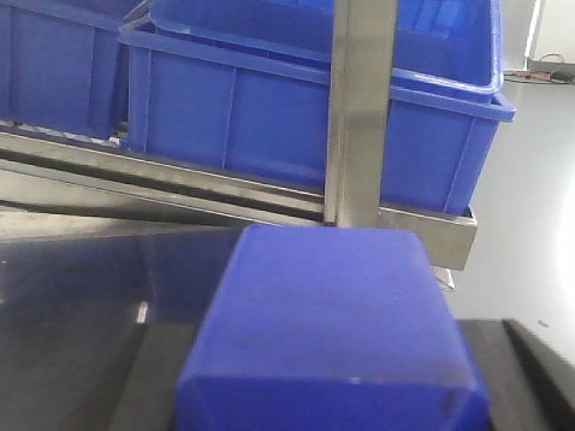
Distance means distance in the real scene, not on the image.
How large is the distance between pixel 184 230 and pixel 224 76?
18.4 cm

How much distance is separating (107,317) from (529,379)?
1.640 feet

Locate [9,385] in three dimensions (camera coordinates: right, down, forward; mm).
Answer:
(-207, 127, 467)

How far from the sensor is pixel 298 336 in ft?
0.282

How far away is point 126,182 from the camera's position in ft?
2.434

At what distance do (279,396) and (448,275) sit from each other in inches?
28.09

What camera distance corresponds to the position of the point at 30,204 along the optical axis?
2.386ft

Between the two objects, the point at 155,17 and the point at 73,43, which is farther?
the point at 73,43

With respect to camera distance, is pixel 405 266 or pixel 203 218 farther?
pixel 203 218

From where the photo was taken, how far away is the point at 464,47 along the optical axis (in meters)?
0.947

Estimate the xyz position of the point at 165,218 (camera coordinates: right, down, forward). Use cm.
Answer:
(-14.5, 0.3, 72.4)

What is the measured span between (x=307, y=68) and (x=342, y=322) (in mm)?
639

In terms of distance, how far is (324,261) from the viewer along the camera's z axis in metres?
0.108

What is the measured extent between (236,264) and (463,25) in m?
0.987

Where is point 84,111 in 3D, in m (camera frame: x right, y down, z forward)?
(-0.261, -0.135, 0.789)

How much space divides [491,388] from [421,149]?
67.0 centimetres

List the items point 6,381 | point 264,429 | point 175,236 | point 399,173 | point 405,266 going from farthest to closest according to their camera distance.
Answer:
point 399,173
point 175,236
point 6,381
point 405,266
point 264,429

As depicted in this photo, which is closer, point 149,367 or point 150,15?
point 149,367

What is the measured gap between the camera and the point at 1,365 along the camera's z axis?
486 mm

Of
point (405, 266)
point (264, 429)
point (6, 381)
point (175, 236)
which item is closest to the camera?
point (264, 429)

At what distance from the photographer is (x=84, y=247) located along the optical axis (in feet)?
2.161

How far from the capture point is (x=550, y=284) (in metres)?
2.052

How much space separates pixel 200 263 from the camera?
63.6 centimetres
